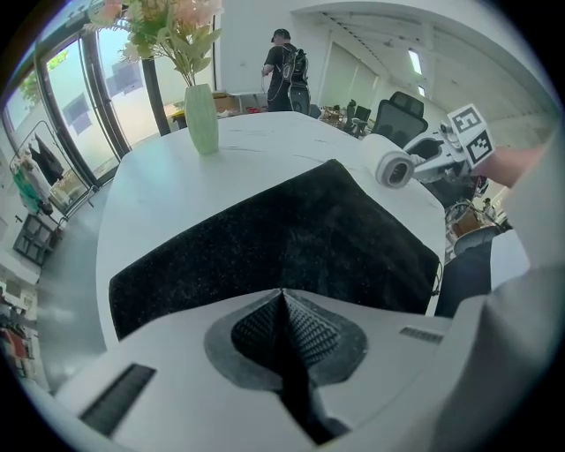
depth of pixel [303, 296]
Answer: It's 9.6 cm away.
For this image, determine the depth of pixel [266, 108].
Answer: That's 166.1 cm.
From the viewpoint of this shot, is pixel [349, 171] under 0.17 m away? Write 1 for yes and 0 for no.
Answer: 0
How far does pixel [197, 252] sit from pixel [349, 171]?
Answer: I get 28.4 cm.
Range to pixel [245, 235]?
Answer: I'd say 13.0 cm.
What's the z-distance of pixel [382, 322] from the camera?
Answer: It's about 4.6 cm away.
